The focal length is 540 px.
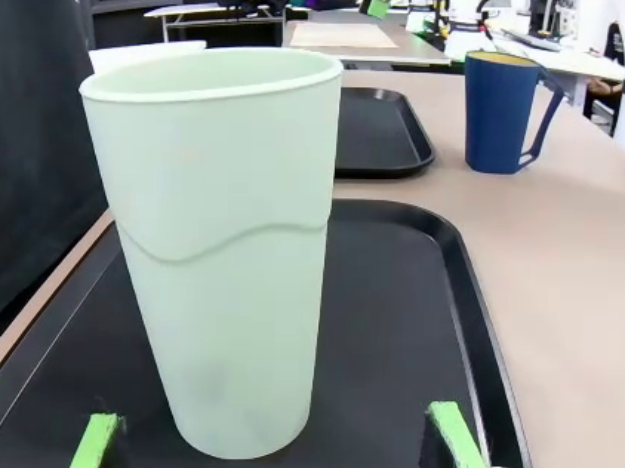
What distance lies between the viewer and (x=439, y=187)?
48.8 centimetres

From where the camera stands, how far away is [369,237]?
39.3 cm

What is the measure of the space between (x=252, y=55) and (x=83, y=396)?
0.183 meters

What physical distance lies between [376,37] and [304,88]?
7.144 ft

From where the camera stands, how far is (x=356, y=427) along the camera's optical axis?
233 millimetres

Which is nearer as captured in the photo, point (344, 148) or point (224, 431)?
point (224, 431)

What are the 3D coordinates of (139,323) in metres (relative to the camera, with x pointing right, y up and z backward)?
(-0.100, -0.052, -0.298)

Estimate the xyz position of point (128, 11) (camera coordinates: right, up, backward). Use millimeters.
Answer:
(-1618, 2034, -4355)

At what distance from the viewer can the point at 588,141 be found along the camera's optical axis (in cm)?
65.8

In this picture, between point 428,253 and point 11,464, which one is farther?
point 428,253

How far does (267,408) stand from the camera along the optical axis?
0.205m

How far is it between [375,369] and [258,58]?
16.3 cm

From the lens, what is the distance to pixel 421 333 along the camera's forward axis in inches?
11.55

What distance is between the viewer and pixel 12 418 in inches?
8.98

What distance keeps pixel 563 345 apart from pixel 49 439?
28.1 cm

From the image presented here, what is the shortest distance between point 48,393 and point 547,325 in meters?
0.288

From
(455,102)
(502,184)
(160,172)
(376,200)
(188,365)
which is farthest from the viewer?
(455,102)

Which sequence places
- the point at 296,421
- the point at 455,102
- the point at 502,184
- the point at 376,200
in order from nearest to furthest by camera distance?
the point at 296,421 < the point at 376,200 < the point at 502,184 < the point at 455,102

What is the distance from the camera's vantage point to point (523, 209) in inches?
17.76

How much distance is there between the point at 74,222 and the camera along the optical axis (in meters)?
0.444

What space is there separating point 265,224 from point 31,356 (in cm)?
18.9

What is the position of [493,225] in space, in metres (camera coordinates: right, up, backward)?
(0.148, 0.008, -0.422)
